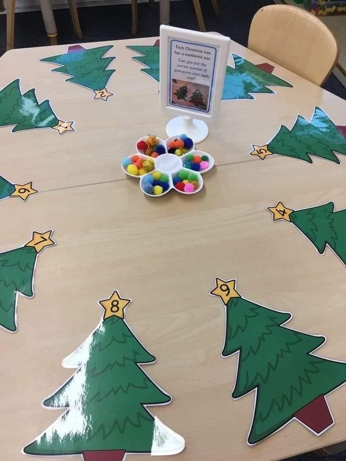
Input: camera distance: the yellow paper star @ <225, 290> less than the white flower-shaped tray?
Output: Yes
Input: Does the gap between the lens and the green paper christmas tree cutout @ <105, 397> exceed 40cm?
Output: Yes
Input: Camera-wise, point <226, 264> or the white plastic easel stand, which is closer?
Output: Point <226, 264>
Input: Next, the distance between the white sign holder @ <192, 79> and the yellow paper star @ <225, 290>.
Output: 41.1cm
